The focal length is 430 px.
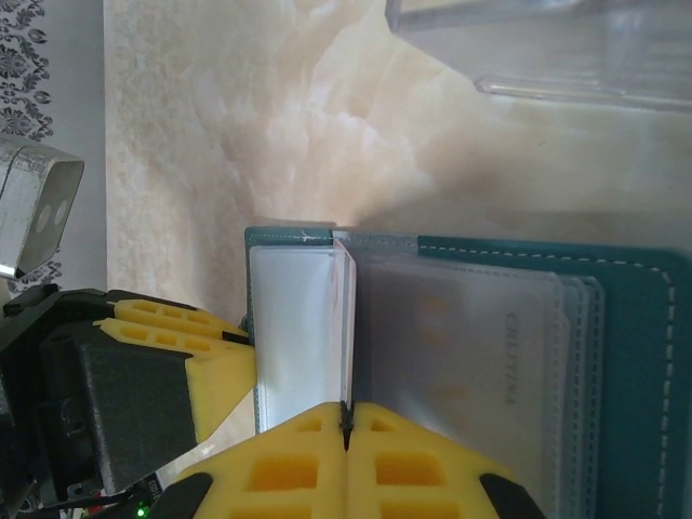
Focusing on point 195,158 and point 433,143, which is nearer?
point 433,143

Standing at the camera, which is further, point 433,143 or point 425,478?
point 433,143

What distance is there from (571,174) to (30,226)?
159 millimetres

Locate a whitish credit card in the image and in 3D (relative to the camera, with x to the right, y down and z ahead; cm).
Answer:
(344, 315), at (-0.1, 1.7, 13.8)

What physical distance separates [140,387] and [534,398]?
0.128 meters

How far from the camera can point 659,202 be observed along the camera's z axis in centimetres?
7.3

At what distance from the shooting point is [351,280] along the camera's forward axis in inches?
5.24

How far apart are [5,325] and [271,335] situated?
9.1 cm

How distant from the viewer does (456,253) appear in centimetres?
10.7

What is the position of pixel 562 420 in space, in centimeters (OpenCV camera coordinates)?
(4.5, 3.2, 8.7)

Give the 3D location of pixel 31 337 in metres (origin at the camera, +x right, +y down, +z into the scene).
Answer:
(-0.107, 0.025, 0.144)

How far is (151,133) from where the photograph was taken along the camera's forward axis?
0.972ft

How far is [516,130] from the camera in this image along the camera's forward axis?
0.092 m

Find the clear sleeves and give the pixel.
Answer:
(464, 351)

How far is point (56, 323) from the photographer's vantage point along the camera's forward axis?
164 mm

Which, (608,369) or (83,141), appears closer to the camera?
(608,369)

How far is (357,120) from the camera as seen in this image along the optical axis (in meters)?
0.131

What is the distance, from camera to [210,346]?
0.553ft

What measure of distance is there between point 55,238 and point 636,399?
198 mm
